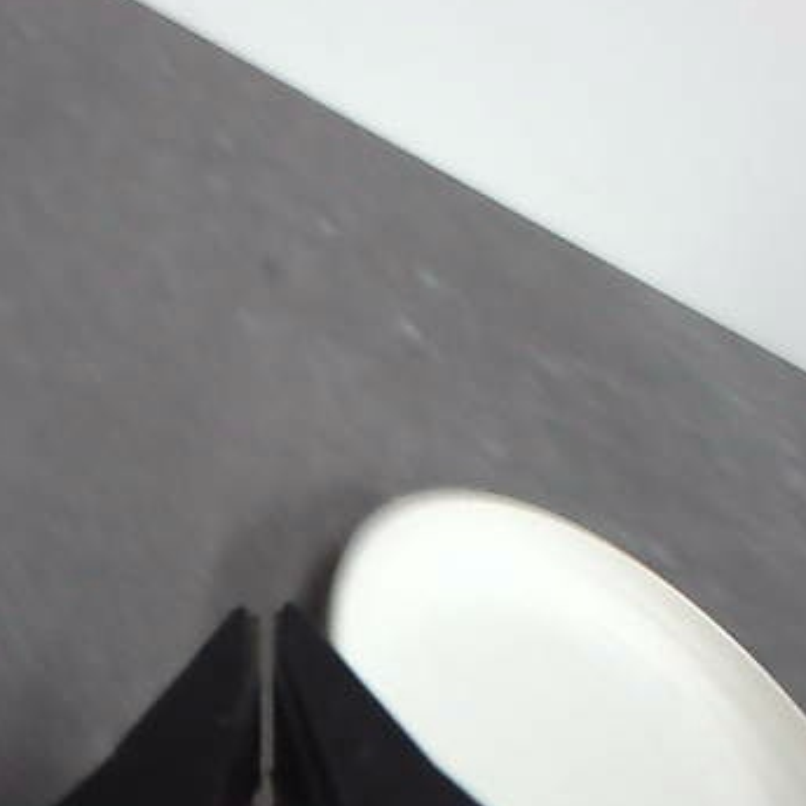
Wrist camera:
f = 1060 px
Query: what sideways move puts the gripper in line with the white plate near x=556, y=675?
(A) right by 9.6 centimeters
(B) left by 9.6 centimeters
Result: (A) right by 9.6 centimeters
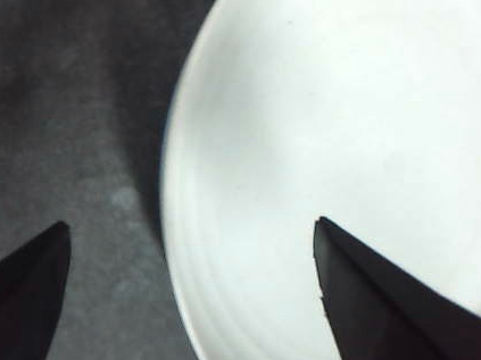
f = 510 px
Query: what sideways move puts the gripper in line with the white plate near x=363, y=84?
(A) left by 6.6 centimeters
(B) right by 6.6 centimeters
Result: (B) right by 6.6 centimeters
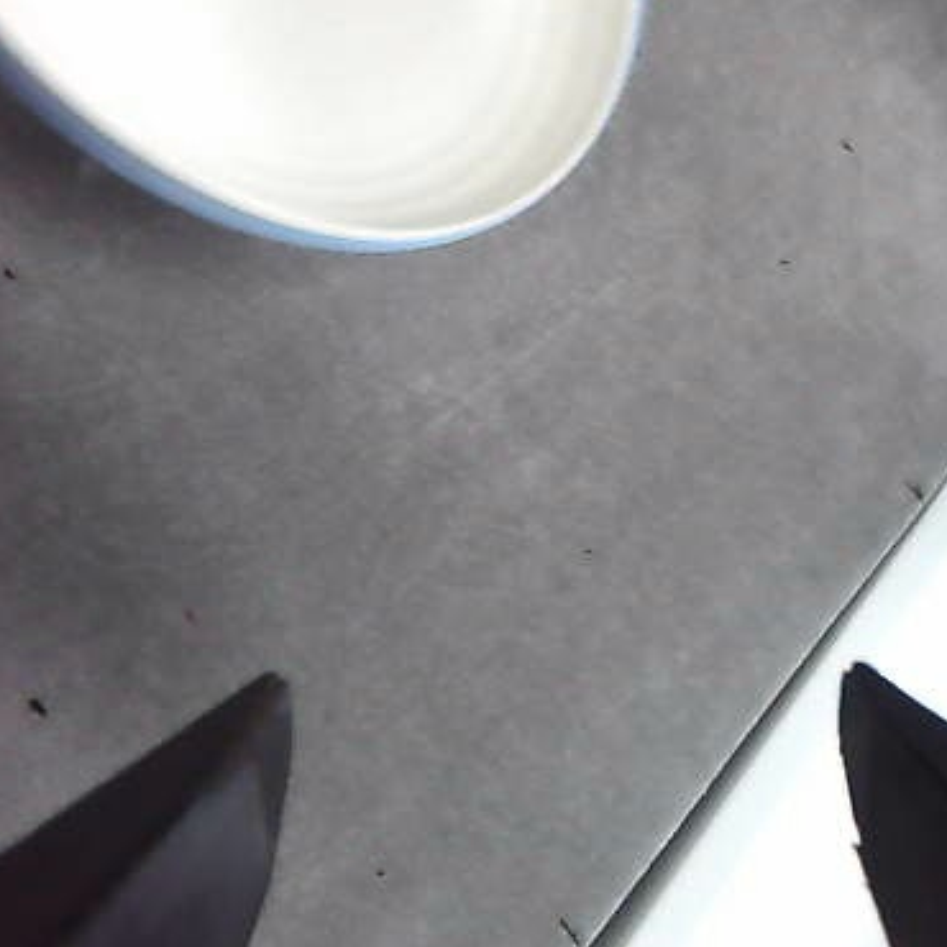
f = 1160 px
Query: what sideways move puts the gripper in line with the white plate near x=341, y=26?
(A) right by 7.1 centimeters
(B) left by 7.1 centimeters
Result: (B) left by 7.1 centimeters
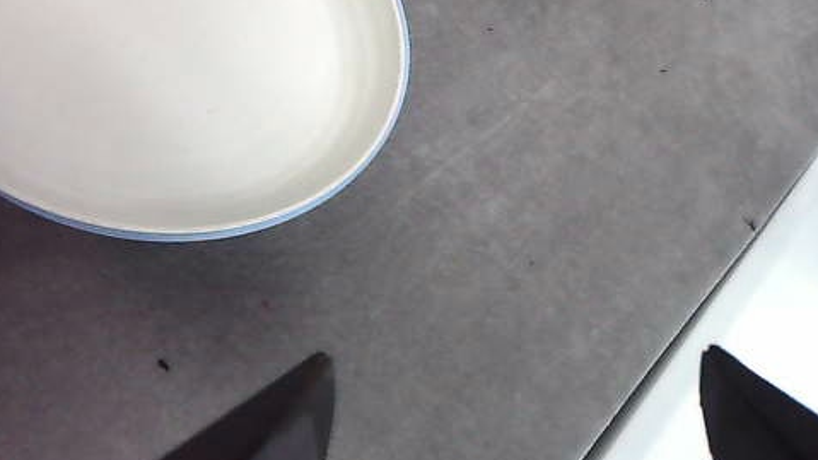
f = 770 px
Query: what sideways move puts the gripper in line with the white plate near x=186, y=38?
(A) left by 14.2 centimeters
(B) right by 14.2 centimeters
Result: (A) left by 14.2 centimeters
